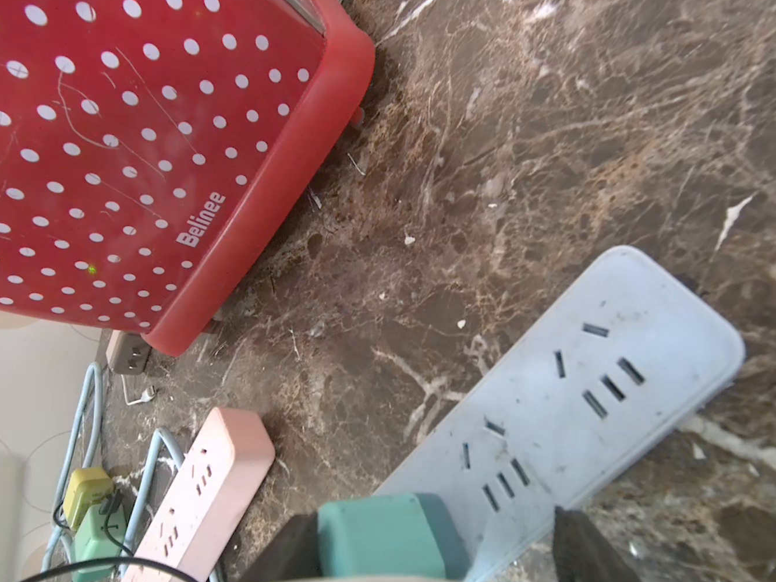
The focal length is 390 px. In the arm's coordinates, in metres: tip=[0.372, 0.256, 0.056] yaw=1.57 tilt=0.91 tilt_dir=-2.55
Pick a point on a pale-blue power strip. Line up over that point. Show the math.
Pale-blue power strip: pixel (576, 387)
Spot straight below the gripper: (501, 511)
Gap right in the image ~ 0.026 m
Gap up in the image ~ 0.034 m
Image right, in the arm's axes = (cos(yaw), sin(yaw)) = (cos(1.57), sin(1.57)) = (0.001, 1.000)
Image up, in the arm's axes = (-sin(yaw), cos(yaw)) = (-1.000, 0.001)
Move = gap right * image right + gap up * image up = 0.026 * (0.001, 1.000) + 0.034 * (-1.000, 0.001) = (-0.034, 0.026) m
Goal = tip + move = (0.372, 0.256) + (-0.034, 0.026) = (0.338, 0.282) m
Distance to move = sqrt((-0.034)**2 + 0.026**2) = 0.043 m
Lined up before the move (within 0.02 m)? 0.043 >= 0.02, so no
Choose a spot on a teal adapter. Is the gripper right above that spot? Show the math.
Teal adapter: pixel (383, 539)
Spot straight below the gripper: (501, 511)
Gap right in the image ~ -0.017 m
Gap up in the image ~ -0.004 m
Image right, in the arm's axes = (cos(yaw), sin(yaw)) = (cos(1.57), sin(1.57)) = (0.001, 1.000)
Image up, in the arm's axes = (-sin(yaw), cos(yaw)) = (-1.000, 0.001)
Move = gap right * image right + gap up * image up = -0.017 * (0.001, 1.000) + (-0.004) * (-1.000, 0.001) = (0.004, -0.017) m
Goal = tip + move = (0.372, 0.256) + (0.004, -0.017) = (0.376, 0.239) m
Distance to move = sqrt(0.004**2 + (-0.017)**2) = 0.017 m
Lined up (within 0.02 m)? 0.017 < 0.02, so yes
